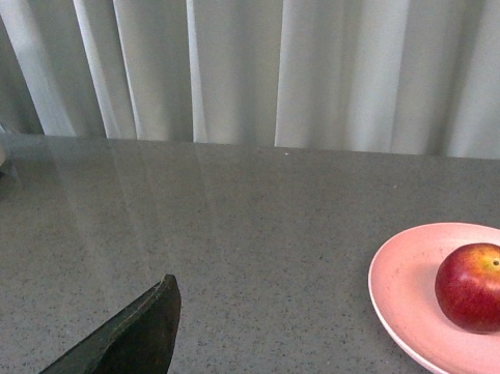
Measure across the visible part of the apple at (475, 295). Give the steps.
True size ≈ 8.0 cm
Opposite edges: (464, 328), (493, 244)
Size in pixels = √((493 - 464)² + (328 - 244)²) = 89 px
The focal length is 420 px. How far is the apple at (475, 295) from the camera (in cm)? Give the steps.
Distance = focal length · true size / size in pixels = 420 · 8.0 / 89 = 37.8 cm
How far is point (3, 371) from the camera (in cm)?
35.6
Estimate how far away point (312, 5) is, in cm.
61.7
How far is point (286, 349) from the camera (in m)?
0.374
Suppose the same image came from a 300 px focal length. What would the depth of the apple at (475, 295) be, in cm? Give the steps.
Distance = focal length · true size / size in pixels = 300 · 8.0 / 89 = 27.0 cm
